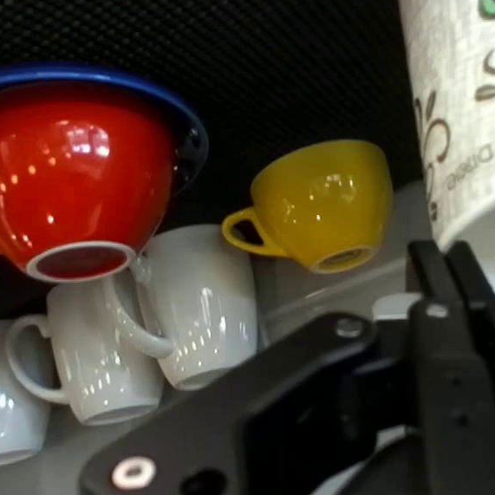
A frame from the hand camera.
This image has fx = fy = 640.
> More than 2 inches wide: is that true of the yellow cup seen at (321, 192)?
Yes
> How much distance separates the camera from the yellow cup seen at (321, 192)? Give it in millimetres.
381
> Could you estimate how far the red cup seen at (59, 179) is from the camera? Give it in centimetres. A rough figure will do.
25
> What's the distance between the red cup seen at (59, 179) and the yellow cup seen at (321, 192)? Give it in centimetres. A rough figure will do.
17
